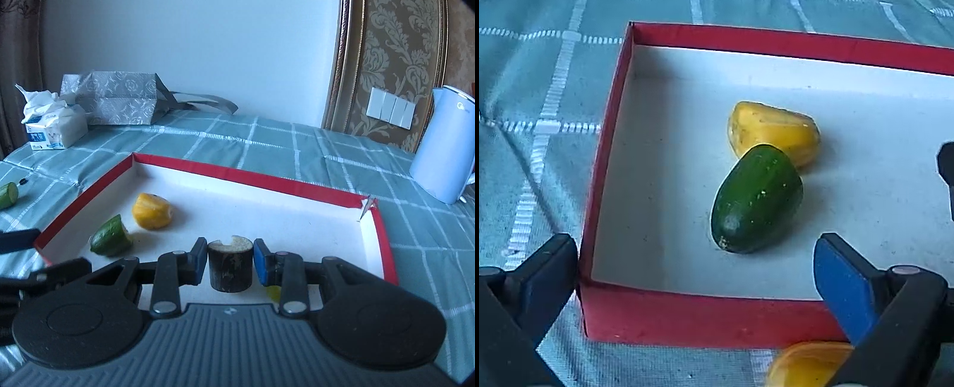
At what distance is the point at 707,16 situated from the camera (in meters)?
0.391

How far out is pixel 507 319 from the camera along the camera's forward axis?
0.081 m

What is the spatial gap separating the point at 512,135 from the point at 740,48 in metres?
0.139

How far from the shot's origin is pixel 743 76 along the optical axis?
30.5 centimetres

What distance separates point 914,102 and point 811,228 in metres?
0.139

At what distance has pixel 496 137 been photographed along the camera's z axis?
246 mm

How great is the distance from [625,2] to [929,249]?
0.968 feet

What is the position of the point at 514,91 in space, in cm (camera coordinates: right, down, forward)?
(-11.4, -5.5, 27.9)

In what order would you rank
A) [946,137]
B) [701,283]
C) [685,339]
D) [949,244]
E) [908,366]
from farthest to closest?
[946,137], [949,244], [701,283], [685,339], [908,366]

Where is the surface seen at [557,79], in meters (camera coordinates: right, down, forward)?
(-0.094, -0.066, 0.297)

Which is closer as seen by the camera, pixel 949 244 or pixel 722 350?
pixel 722 350

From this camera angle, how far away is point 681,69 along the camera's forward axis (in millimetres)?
300

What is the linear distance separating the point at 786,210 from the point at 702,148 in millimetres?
70

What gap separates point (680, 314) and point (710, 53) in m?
0.185

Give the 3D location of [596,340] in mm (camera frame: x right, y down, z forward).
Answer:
(-40, 51, 172)

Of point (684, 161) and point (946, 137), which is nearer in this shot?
point (684, 161)

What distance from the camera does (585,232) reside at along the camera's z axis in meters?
0.167

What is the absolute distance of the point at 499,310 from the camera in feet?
0.274

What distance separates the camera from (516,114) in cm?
26.4

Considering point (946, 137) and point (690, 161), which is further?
point (946, 137)

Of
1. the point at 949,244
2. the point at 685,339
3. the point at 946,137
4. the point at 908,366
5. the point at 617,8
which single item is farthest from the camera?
the point at 617,8

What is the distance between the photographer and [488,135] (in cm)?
24.6

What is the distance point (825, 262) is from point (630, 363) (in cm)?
7.8
